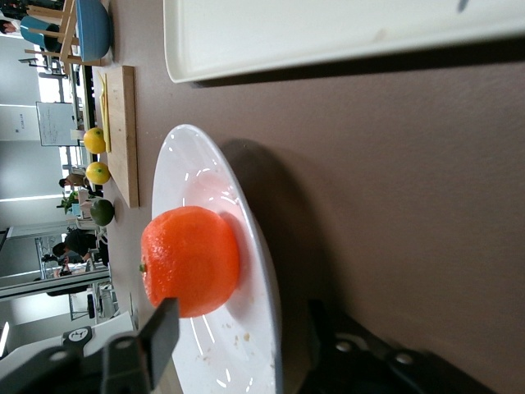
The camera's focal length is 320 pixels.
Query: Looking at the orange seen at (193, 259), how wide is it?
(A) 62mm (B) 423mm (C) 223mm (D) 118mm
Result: A
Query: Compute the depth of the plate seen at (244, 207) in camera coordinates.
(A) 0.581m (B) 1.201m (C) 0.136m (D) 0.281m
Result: C
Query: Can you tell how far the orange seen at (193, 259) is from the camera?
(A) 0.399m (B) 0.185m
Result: B
